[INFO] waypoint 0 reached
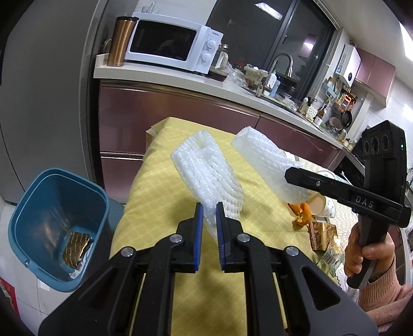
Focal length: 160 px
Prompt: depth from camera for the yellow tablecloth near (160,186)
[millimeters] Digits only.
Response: 225

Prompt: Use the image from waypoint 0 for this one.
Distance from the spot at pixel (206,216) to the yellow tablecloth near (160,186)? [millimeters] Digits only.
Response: 124

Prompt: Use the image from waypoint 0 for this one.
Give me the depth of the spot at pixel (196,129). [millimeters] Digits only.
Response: 398

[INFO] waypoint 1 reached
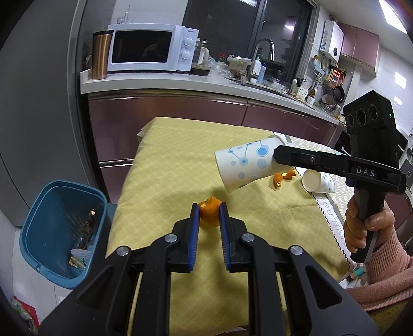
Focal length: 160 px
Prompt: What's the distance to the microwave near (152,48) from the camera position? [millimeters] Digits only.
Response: 572

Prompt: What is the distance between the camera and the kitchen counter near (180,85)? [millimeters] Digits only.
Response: 576

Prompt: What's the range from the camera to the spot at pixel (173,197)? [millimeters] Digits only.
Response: 227

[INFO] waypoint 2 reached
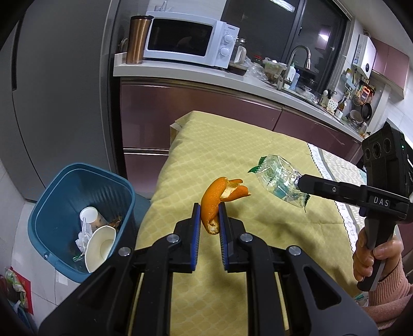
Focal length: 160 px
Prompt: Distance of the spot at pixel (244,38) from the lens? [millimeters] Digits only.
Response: 953

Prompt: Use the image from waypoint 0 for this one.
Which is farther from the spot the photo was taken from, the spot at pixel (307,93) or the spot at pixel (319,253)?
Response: spot at pixel (307,93)

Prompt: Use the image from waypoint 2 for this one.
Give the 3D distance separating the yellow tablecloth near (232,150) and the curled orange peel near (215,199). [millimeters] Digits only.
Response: 202

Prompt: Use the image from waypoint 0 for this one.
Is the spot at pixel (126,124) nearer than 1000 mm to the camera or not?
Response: yes

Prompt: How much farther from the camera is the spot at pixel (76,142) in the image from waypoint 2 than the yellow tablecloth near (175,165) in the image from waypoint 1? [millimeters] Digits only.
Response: 198

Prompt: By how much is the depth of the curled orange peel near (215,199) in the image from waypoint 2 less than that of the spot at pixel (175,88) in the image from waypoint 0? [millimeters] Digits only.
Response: 416

